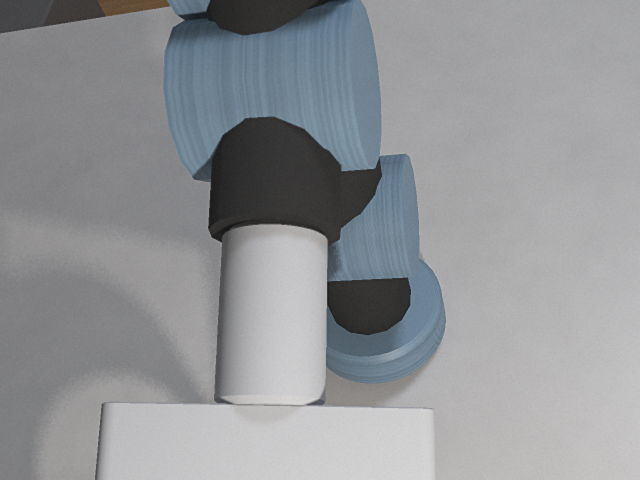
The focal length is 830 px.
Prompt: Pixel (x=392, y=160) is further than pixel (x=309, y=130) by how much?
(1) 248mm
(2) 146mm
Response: 2

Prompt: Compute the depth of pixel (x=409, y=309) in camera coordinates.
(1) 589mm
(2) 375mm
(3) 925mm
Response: 1

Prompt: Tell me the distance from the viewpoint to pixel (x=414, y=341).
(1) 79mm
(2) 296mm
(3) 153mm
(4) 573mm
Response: 4

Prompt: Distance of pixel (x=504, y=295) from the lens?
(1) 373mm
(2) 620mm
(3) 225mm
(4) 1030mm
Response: 2

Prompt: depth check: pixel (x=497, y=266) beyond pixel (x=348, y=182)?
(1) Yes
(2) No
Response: 1

